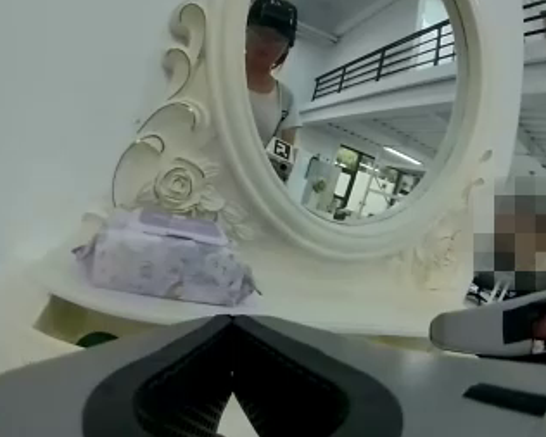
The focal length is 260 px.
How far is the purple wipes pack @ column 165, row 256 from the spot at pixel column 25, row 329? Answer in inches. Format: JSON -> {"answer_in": 5.2}
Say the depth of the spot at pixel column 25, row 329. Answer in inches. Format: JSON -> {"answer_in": 5.5}
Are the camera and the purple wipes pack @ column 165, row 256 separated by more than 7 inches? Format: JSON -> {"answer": true}
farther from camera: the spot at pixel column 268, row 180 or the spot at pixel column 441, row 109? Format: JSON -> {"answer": "spot at pixel column 441, row 109"}
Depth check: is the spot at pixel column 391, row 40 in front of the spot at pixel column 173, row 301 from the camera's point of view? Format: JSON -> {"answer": false}
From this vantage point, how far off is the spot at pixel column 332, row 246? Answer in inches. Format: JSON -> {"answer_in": 15.4}
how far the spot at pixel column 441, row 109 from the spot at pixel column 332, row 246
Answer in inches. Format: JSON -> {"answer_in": 147.9}
